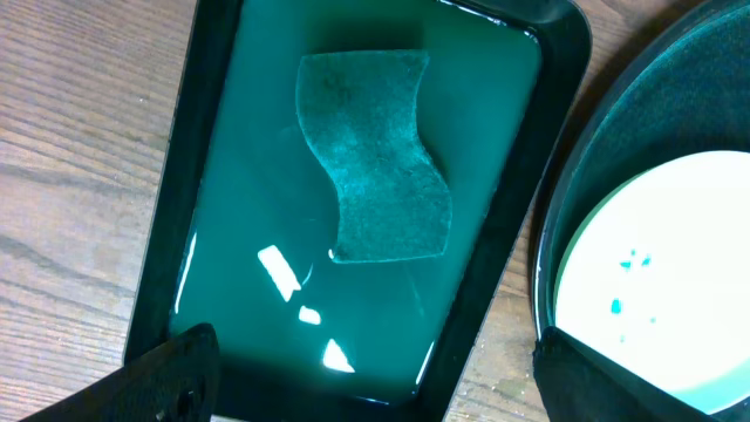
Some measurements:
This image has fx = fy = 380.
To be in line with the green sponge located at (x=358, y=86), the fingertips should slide 1 centimeter left.
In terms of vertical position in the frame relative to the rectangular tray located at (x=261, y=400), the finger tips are further up.
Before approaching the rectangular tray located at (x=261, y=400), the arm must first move 8 centimeters left and 15 centimeters down.
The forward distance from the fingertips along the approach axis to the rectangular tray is 10 centimeters.
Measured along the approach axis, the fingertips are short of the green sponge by 13 centimeters.
